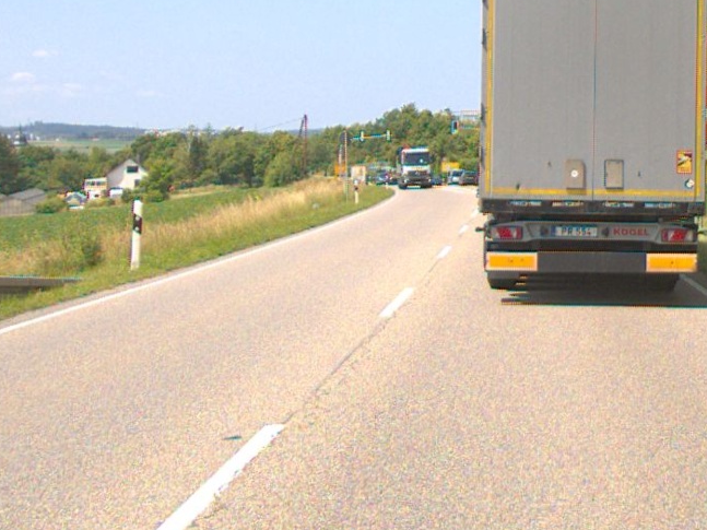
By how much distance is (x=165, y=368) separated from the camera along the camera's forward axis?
14.3 metres

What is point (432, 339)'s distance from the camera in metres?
15.9

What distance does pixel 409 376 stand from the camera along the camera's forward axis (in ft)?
43.3

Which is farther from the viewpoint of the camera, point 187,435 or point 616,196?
point 616,196

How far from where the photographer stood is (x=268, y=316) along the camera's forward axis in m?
19.3

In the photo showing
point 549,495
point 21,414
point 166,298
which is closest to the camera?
point 549,495

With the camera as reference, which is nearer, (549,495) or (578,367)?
(549,495)

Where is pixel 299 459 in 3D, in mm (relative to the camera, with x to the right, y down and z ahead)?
(-269, 971, 9452)

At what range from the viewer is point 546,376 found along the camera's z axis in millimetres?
13107

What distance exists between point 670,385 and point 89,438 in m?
4.29

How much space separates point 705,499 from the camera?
8.24 metres

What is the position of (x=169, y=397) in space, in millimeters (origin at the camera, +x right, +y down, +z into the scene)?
(-1238, 859, 12434)

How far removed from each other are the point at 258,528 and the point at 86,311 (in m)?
13.8

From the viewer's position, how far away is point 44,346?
1679 centimetres

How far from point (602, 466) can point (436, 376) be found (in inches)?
161

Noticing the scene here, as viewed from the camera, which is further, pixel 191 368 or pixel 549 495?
pixel 191 368

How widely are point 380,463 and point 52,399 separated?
159 inches

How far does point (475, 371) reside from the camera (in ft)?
44.4

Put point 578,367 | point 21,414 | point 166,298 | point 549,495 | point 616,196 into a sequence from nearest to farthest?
point 549,495, point 21,414, point 578,367, point 616,196, point 166,298

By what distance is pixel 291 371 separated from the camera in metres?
13.8

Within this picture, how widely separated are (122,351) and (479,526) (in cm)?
864

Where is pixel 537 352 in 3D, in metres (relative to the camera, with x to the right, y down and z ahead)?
(1.55, 0.71, 14.90)

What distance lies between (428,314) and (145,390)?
241 inches
